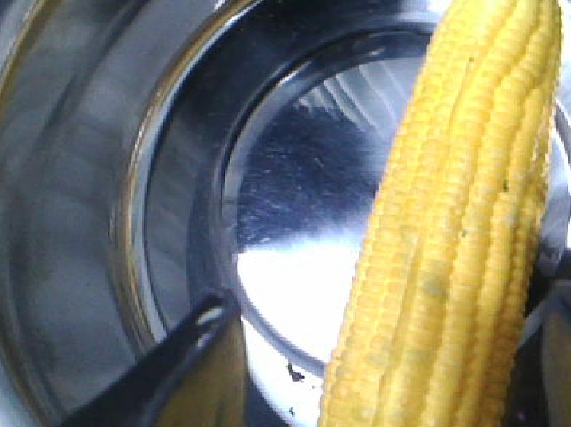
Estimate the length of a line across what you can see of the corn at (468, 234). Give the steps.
Physical size ~ 4.8 cm
Edge pixels: (370, 214), (535, 249)
Size in the image = sqrt((535 - 370)**2 + (249 - 214)**2) = 169 px
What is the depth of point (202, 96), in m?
0.260
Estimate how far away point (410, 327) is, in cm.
18.4
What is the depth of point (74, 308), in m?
0.213
